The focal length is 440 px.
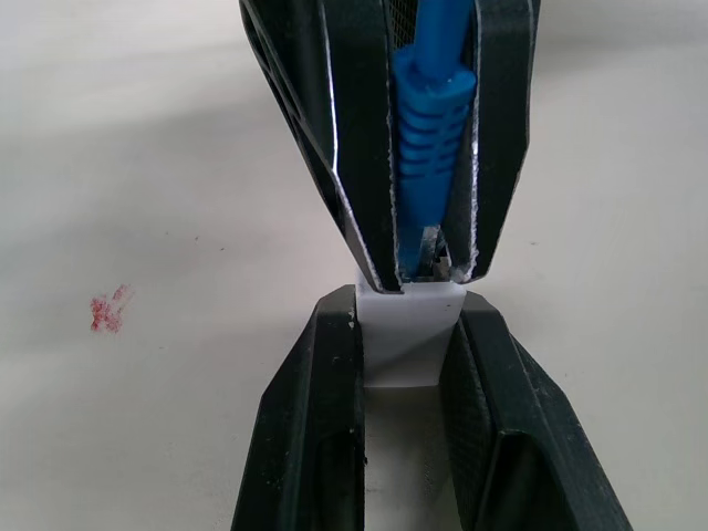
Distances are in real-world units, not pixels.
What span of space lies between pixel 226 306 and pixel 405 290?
0.055m

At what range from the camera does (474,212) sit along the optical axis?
0.198 ft

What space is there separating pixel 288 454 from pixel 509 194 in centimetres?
4.7

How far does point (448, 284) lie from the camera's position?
72mm

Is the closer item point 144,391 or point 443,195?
point 443,195

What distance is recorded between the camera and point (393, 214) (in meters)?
0.059

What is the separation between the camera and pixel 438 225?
67 mm

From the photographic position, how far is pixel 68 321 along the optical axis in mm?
108

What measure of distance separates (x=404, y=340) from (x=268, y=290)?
4.5 centimetres

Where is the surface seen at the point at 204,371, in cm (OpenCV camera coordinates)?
(-3.4, 2.4, 9.9)

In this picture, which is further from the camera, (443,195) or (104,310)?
(104,310)

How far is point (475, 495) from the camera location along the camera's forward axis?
0.064 metres

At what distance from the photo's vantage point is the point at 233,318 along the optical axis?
0.349ft

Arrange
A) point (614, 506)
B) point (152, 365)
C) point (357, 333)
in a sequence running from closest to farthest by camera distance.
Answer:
point (614, 506)
point (357, 333)
point (152, 365)

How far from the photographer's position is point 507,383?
65 mm

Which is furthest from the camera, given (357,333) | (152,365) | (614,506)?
(152,365)

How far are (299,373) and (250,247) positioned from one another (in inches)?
2.28

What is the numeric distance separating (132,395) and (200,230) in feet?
0.154

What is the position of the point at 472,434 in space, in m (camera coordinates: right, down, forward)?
(0.018, 0.025, 0.065)

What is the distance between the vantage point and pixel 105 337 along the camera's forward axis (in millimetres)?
105

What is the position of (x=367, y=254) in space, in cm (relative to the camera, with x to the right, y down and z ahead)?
(0.2, -0.2, 6.1)

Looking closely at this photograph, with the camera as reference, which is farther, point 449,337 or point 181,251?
point 181,251

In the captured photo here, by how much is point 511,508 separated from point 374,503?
28mm
